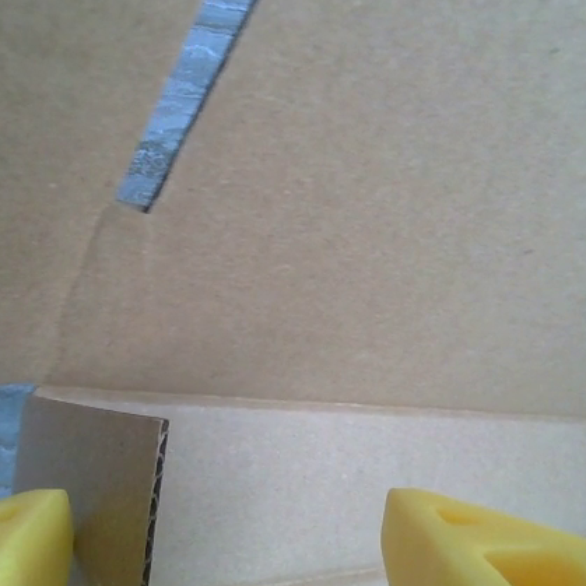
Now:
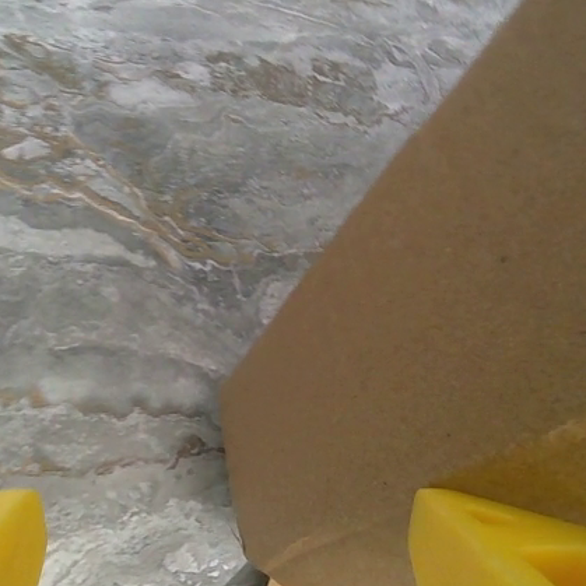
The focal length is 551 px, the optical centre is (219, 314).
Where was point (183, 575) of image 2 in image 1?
hidden
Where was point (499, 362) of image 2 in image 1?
moved
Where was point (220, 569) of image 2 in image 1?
hidden
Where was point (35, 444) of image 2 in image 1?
out of view
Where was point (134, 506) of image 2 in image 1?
hidden
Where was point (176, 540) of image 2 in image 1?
hidden
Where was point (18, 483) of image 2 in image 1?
out of view
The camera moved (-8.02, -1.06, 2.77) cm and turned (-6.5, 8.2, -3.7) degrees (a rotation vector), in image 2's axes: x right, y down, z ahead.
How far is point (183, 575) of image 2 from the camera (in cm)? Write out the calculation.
Same point in image 1: hidden, so can't triangulate
Depth ≈ 16.0 cm
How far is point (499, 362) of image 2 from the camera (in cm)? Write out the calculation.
Same point in image 1: it moved, so can't triangulate
Depth ≈ 8.0 cm
